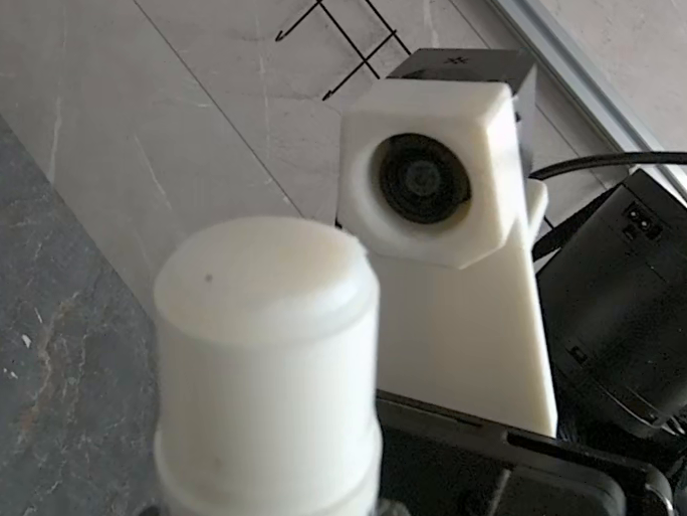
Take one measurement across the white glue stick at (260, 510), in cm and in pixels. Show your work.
Real size ≈ 2.2 cm
Edge pixels: (165, 511), (374, 509)
Size in pixels = √((374 − 165)² + (511 − 509)²) = 209 px
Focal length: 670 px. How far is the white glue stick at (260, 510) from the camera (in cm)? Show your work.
Distance from the camera = focal length × real size ÷ size in pixels = 670 × 2.2 ÷ 209 = 7.1 cm
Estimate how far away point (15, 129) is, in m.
0.79
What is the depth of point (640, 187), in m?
0.21
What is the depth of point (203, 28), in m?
0.73
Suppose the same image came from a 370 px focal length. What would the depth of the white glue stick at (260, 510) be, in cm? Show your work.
Distance from the camera = focal length × real size ÷ size in pixels = 370 × 2.2 ÷ 209 = 3.9 cm
